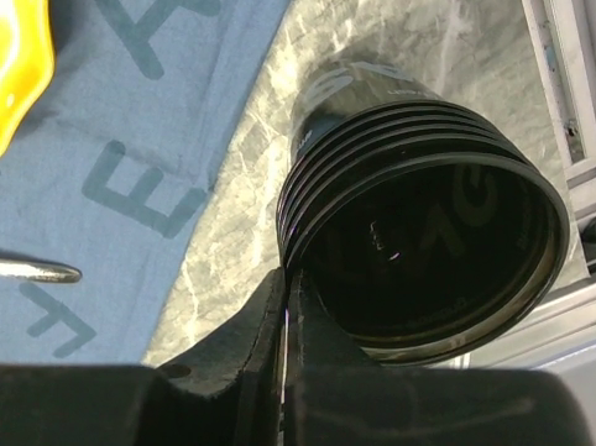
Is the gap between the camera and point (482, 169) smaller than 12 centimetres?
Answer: No
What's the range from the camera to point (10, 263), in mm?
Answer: 283 millimetres
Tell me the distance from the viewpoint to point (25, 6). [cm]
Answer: 19.4 centimetres
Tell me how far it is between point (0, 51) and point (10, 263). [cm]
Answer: 12.9 centimetres
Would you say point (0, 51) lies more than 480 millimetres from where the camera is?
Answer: No
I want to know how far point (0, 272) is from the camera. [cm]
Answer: 28.4 centimetres
